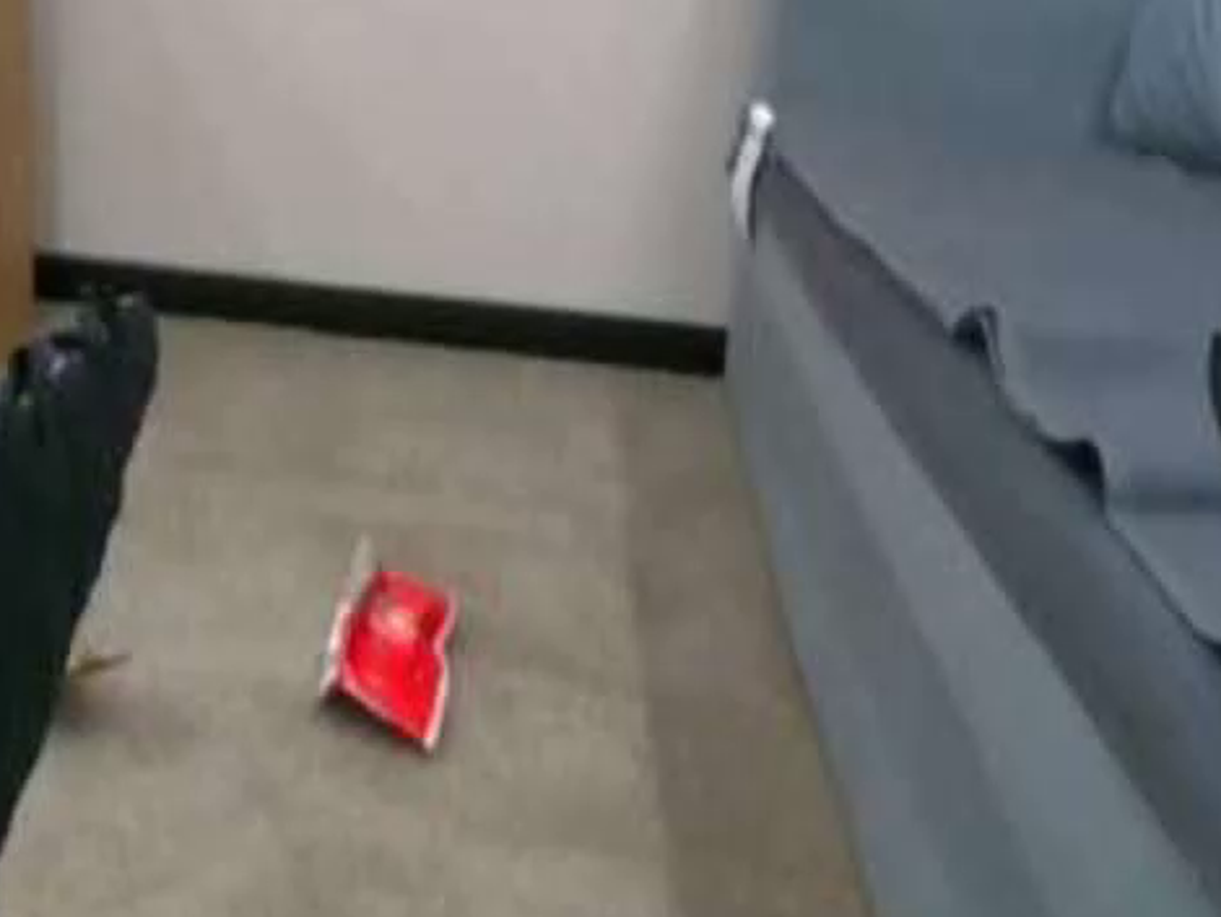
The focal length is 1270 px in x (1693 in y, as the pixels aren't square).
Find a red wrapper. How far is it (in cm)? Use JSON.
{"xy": [390, 632], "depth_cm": 94.7}
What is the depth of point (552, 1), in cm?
149.5
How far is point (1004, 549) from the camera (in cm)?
54.9
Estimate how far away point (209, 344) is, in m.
1.49
